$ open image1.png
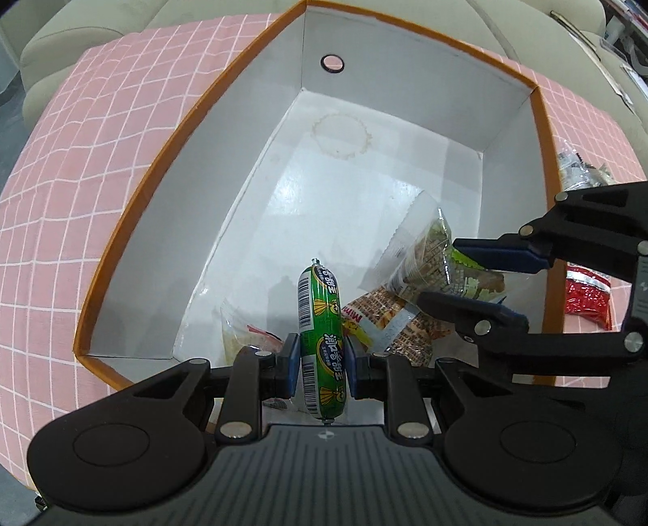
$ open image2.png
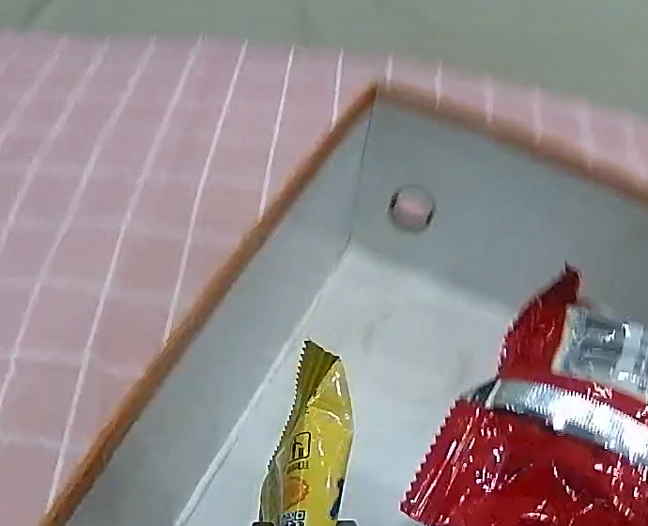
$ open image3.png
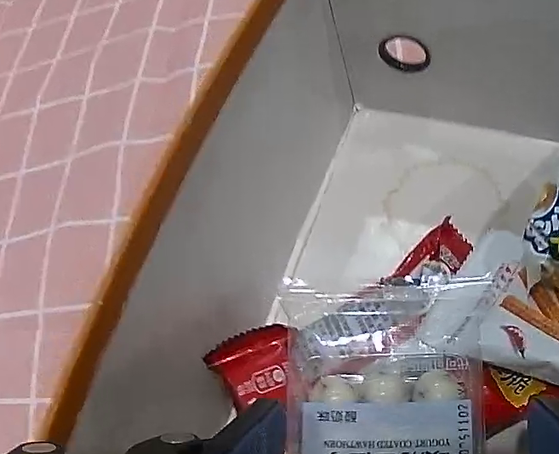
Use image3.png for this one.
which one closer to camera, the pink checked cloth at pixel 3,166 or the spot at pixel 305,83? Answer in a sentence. For the pink checked cloth at pixel 3,166 versus the spot at pixel 305,83, closer to the camera is the spot at pixel 305,83.
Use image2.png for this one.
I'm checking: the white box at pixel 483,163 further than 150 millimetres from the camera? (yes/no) Yes
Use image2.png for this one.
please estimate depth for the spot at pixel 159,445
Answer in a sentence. Looking through the camera, the spot at pixel 159,445 is about 223 millimetres away.
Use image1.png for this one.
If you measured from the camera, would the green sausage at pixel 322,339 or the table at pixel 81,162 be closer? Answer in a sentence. The nearer to the camera, of the green sausage at pixel 322,339 and the table at pixel 81,162, is the green sausage.
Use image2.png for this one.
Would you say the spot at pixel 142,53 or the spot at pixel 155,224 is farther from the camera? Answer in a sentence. Of the spot at pixel 142,53 and the spot at pixel 155,224, the one farther from the camera is the spot at pixel 142,53.
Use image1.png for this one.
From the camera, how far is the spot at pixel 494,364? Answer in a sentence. The spot at pixel 494,364 appears at a camera distance of 94 millimetres.
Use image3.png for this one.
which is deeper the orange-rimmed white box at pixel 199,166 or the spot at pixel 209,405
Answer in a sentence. Looking at the orange-rimmed white box at pixel 199,166 and the spot at pixel 209,405, the one further back is the spot at pixel 209,405.
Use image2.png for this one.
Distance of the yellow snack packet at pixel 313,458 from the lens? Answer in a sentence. The camera sees the yellow snack packet at pixel 313,458 at a depth of 142 millimetres.
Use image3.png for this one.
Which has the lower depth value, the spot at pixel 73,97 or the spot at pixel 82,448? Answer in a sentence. Of the spot at pixel 73,97 and the spot at pixel 82,448, the lower depth value goes to the spot at pixel 82,448.
